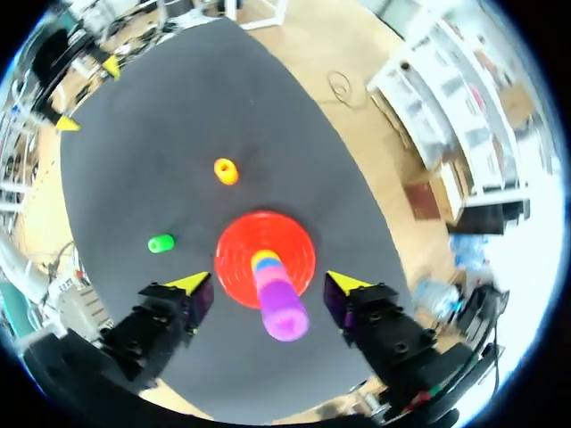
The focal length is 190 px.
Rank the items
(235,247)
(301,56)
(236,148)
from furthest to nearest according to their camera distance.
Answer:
(301,56)
(236,148)
(235,247)

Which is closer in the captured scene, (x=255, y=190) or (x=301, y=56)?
(x=255, y=190)

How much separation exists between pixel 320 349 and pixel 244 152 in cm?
44.7

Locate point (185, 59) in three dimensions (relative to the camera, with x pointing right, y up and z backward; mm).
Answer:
(-226, 375, -322)

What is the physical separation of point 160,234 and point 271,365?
367 mm

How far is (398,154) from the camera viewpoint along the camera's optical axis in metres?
1.192

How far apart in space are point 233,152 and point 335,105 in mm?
1164

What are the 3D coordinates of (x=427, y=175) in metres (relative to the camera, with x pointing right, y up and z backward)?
(1.092, 0.238, -1.011)

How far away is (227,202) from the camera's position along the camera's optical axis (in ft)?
1.054

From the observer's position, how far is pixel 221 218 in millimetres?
319

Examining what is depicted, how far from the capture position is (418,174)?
3.814ft

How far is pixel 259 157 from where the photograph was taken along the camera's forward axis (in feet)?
1.084

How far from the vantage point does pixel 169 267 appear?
1.000 feet

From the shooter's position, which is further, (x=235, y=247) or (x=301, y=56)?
(x=301, y=56)

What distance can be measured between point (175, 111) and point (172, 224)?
233mm

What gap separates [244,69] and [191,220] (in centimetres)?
34.2

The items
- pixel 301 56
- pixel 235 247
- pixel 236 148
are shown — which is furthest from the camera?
pixel 301 56

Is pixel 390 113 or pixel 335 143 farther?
pixel 390 113

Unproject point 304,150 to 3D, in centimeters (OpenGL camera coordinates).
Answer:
(5.5, 10.9, -33.9)

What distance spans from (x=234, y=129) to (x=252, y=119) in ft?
0.134

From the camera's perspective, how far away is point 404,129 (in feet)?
3.915

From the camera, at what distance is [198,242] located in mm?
313

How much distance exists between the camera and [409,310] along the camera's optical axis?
13.83 inches
